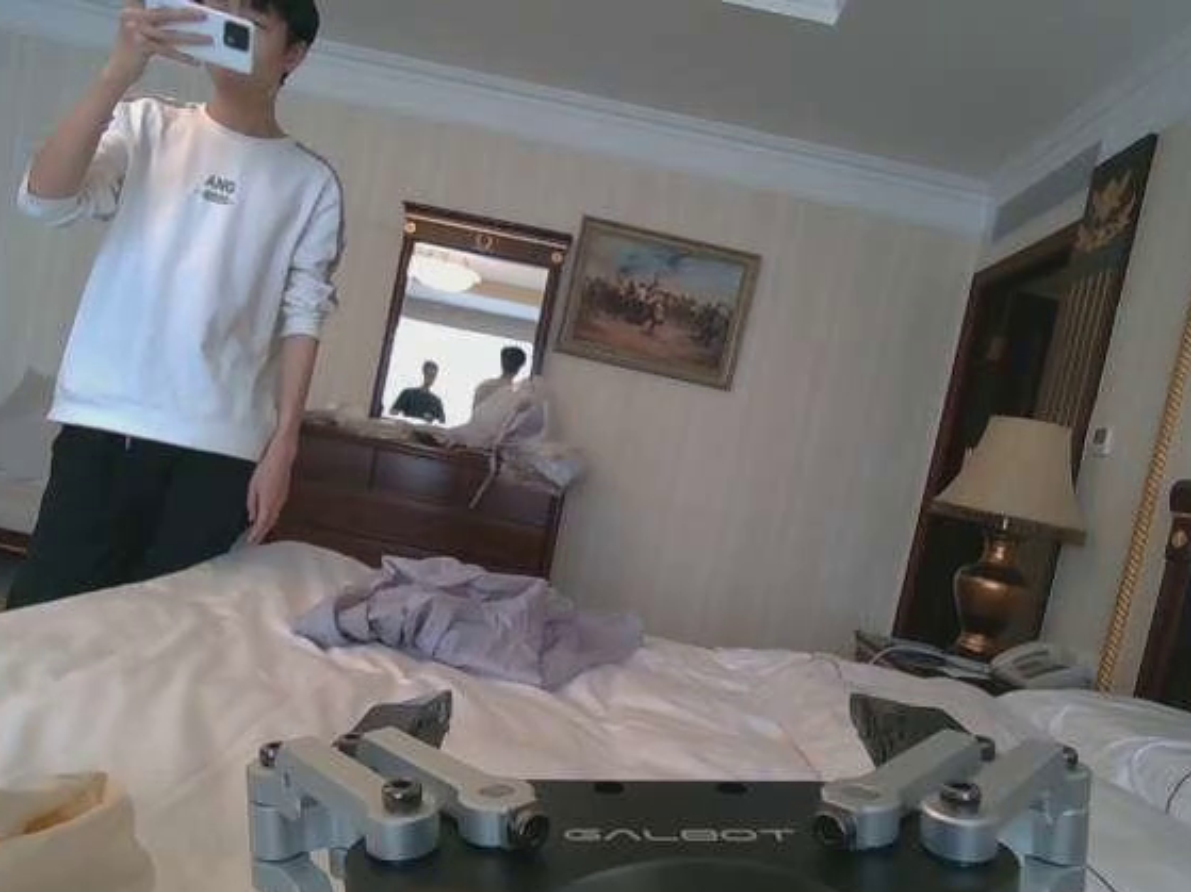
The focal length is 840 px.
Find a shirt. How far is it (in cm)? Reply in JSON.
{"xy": [220, 254], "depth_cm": 149.6}
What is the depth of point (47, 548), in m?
1.433
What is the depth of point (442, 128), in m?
3.632
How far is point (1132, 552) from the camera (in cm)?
219.9
